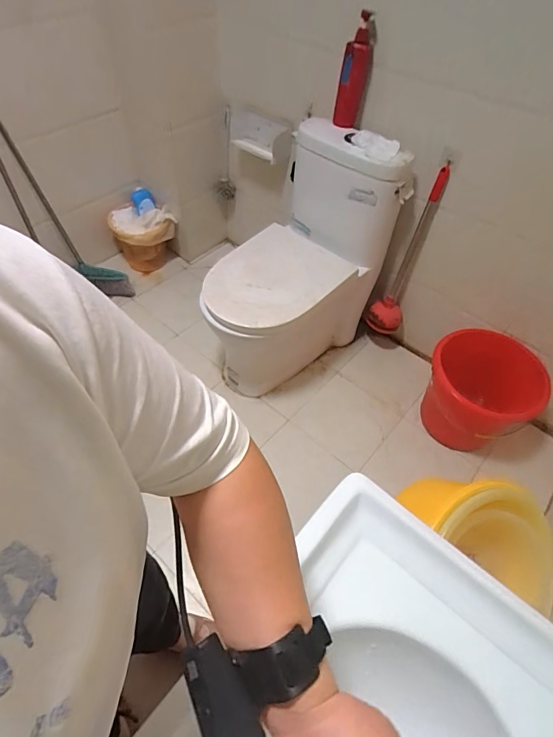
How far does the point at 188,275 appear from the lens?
1989 mm

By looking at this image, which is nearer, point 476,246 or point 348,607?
point 348,607

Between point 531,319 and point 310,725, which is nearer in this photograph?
point 310,725

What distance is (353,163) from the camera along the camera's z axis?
1.133 m

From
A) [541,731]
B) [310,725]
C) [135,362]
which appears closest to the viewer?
[135,362]

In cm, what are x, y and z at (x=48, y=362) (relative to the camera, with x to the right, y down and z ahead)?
(-10.0, -0.3, 18.1)

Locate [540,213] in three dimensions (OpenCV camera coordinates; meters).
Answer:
(0.729, -0.429, 1.136)

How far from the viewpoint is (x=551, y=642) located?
0.450 meters

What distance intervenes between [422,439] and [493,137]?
92.8 centimetres

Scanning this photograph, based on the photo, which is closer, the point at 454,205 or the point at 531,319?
the point at 454,205

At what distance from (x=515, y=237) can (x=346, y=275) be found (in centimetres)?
50.4

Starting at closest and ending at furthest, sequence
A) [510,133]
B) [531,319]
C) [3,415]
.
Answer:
1. [3,415]
2. [510,133]
3. [531,319]

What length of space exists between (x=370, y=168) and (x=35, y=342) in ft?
3.698

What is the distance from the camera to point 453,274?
1.397 metres

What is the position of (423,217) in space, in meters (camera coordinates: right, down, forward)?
(0.459, -0.470, 1.284)

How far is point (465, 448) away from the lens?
1.359 m

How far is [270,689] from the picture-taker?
0.913 feet

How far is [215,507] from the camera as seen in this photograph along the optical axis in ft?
1.000

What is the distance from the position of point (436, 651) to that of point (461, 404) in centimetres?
91.9

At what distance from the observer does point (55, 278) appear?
195mm

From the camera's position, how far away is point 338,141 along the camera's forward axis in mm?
1137

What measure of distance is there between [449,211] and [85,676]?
1342 mm

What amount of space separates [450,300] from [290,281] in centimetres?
61.6
